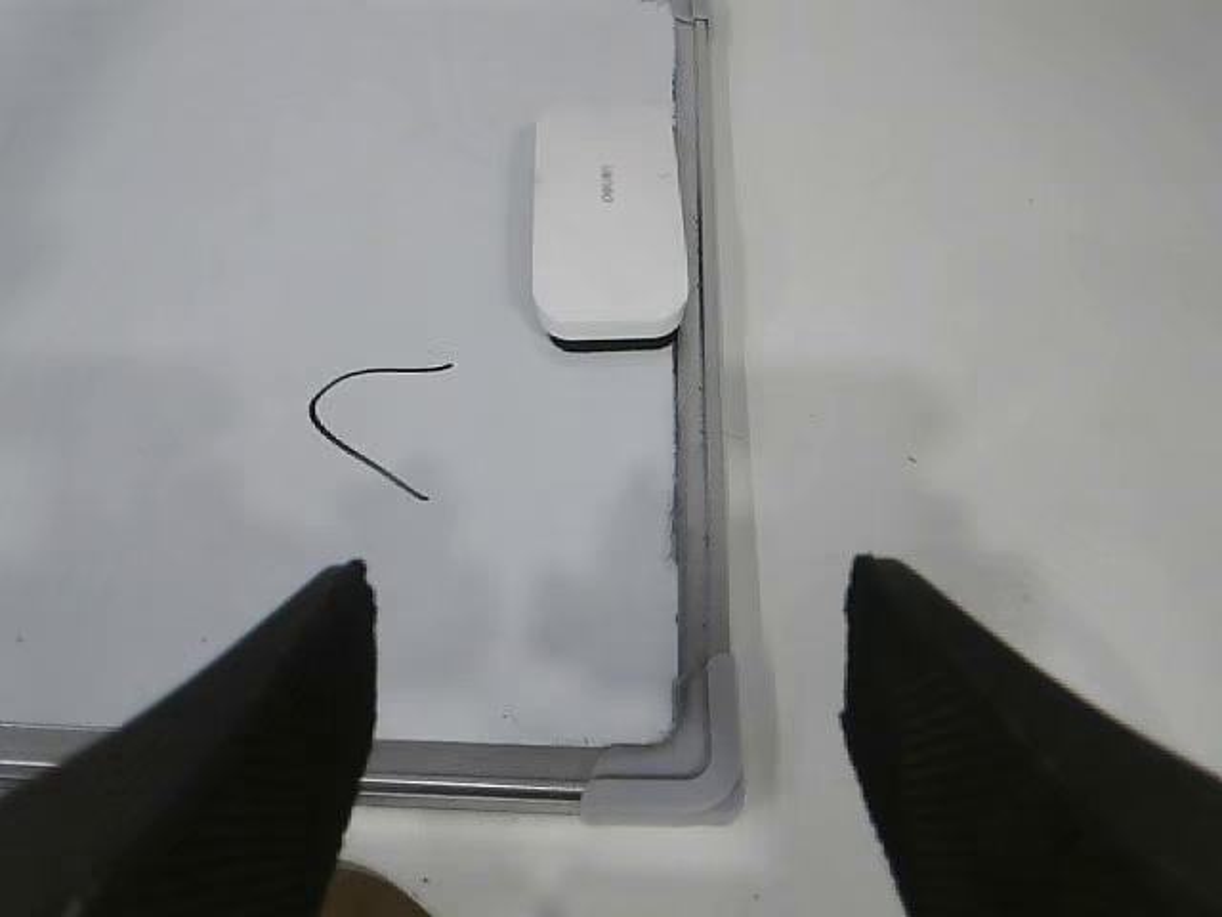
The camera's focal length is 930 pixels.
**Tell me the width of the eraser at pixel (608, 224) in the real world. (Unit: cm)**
6cm.

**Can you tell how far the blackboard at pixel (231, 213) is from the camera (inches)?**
17in.

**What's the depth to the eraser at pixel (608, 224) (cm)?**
40cm.

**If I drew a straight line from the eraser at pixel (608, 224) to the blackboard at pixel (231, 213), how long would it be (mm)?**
170mm.

